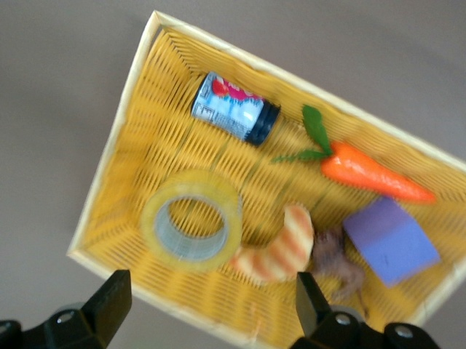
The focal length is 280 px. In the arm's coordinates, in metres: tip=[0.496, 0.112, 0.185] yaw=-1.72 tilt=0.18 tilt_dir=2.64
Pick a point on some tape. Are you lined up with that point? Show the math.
Tape: pixel (180, 250)
Going straight down, the gripper lands at: (233, 181)
Gap right in the picture ≈ -0.063 m
Gap up in the picture ≈ -0.075 m
Picture right, in the arm's axes = (cos(yaw), sin(yaw)) = (cos(-1.72), sin(-1.72)) = (-0.149, -0.989)
Picture up, in the arm's axes = (-sin(yaw), cos(yaw)) = (0.989, -0.149)
Move = gap right × picture right + gap up × picture up = -0.063 × (-0.149, -0.989) + (-0.075) × (0.989, -0.149) = (-0.065, 0.073) m
New position = tip + move = (0.496, 0.112) + (-0.065, 0.073) = (0.431, 0.185) m
Distance to move = √((-0.065)² + 0.073²) = 0.098 m
Lined up (within 0.02 m)? 0.098 ≥ 0.02, so no
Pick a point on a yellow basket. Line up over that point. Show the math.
Yellow basket: pixel (157, 141)
Going straight down, the gripper lands at: (233, 181)
Gap right in the picture ≈ -0.089 m
Gap up in the picture ≈ 0.048 m
Picture right, in the arm's axes = (cos(yaw), sin(yaw)) = (cos(-1.72), sin(-1.72)) = (-0.149, -0.989)
Picture up, in the arm's axes = (-sin(yaw), cos(yaw)) = (0.989, -0.149)
Move = gap right × picture right + gap up × picture up = -0.089 × (-0.149, -0.989) + 0.048 × (0.989, -0.149) = (0.061, 0.081) m
New position = tip + move = (0.496, 0.112) + (0.061, 0.081) = (0.557, 0.193) m
Distance to move = √(0.061² + 0.081²) = 0.101 m
Lined up already (within 0.02 m)? 0.101 ≥ 0.02, so no
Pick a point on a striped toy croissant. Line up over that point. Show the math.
Striped toy croissant: pixel (277, 262)
Going straight down, the gripper lands at: (233, 181)
Gap right in the picture ≈ 0.053 m
Gap up in the picture ≈ -0.092 m
Picture right, in the arm's axes = (cos(yaw), sin(yaw)) = (cos(-1.72), sin(-1.72)) = (-0.149, -0.989)
Picture up, in the arm's axes = (-sin(yaw), cos(yaw)) = (0.989, -0.149)
Move = gap right × picture right + gap up × picture up = 0.053 × (-0.149, -0.989) + (-0.092) × (0.989, -0.149) = (-0.099, -0.039) m
New position = tip + move = (0.496, 0.112) + (-0.099, -0.039) = (0.397, 0.073) m
Distance to move = √((-0.099)² + (-0.039)²) = 0.106 m
Lined up already (within 0.02 m)? 0.106 ≥ 0.02, so no
